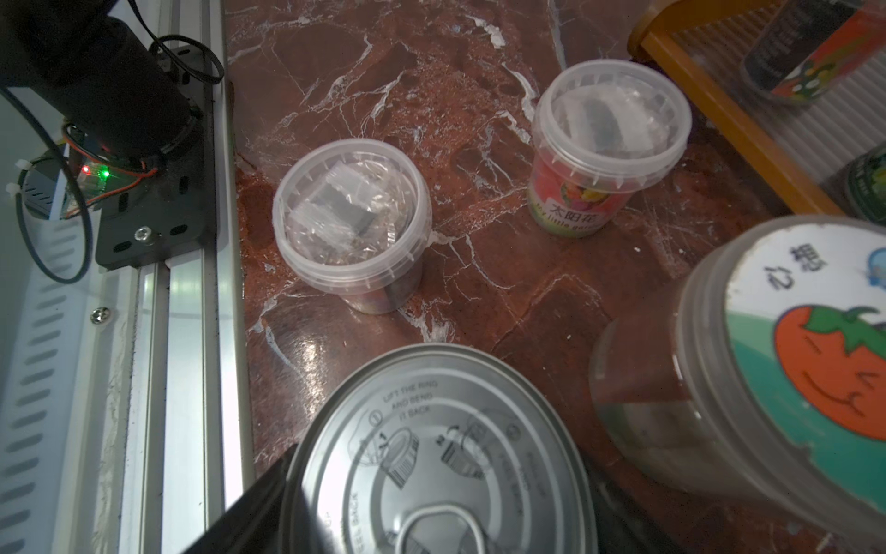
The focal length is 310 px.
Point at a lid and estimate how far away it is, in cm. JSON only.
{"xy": [438, 462], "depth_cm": 7.8}
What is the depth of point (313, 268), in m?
0.124
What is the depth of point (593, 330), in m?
0.174
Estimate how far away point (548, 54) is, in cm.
26.4
